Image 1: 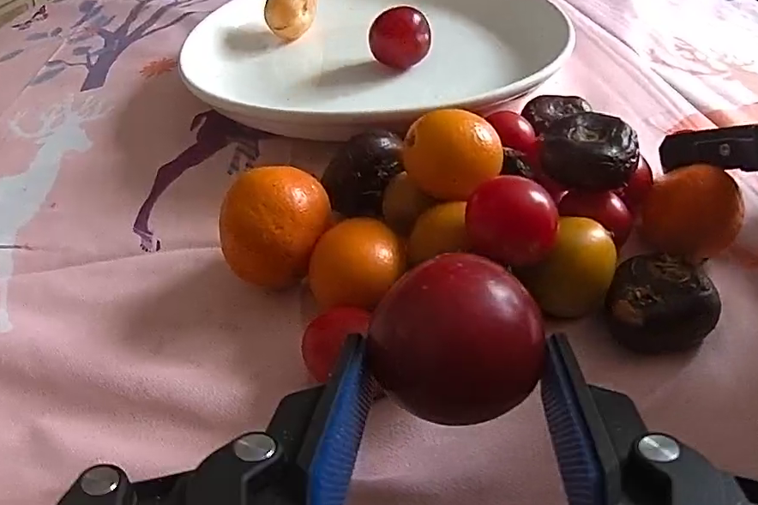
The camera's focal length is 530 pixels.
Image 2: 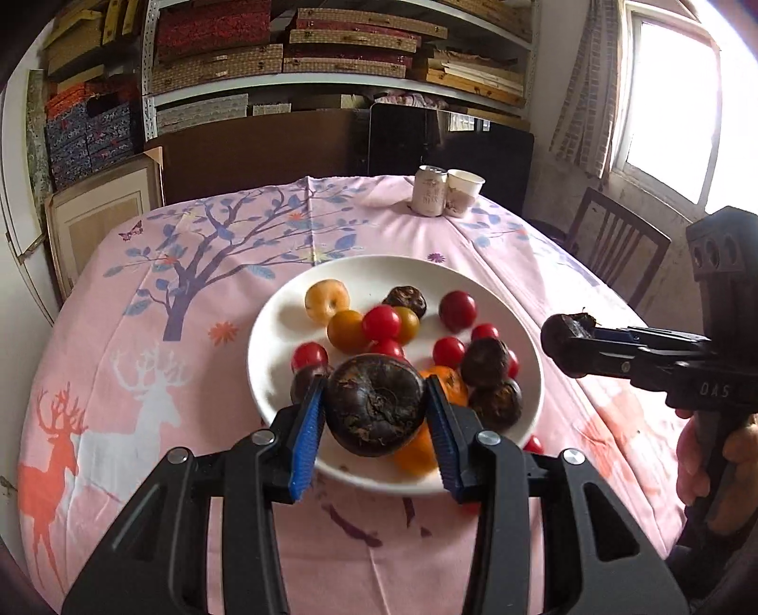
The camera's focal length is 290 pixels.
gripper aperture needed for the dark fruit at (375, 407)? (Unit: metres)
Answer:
0.038
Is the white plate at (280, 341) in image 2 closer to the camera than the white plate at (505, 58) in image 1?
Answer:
Yep.
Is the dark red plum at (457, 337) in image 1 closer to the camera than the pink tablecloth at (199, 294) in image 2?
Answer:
Yep.
